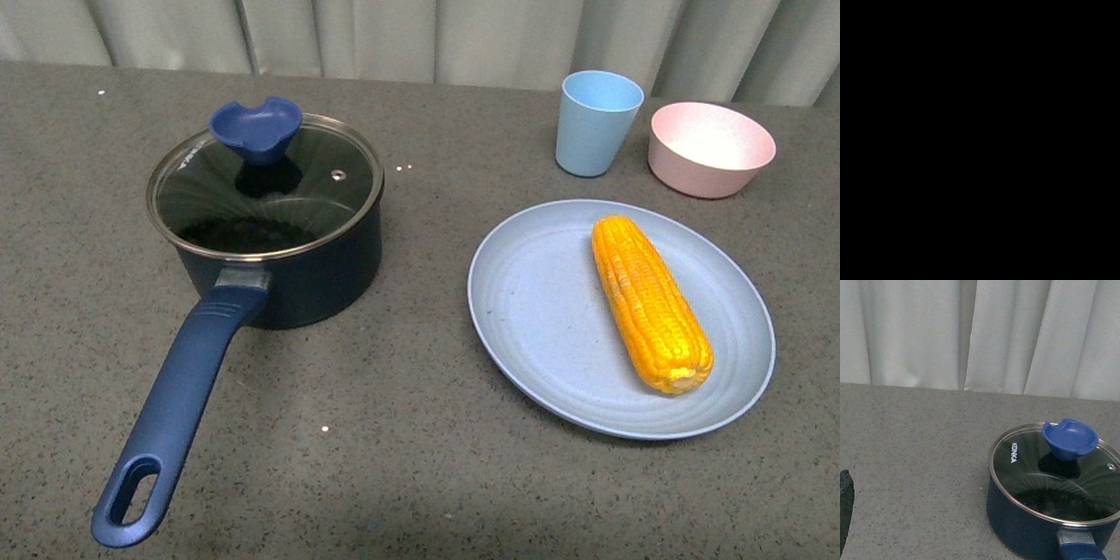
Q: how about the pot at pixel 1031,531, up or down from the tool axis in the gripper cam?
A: Down
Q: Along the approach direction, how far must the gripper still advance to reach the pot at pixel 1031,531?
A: Around 0.172 meters
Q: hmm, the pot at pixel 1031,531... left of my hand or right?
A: Right
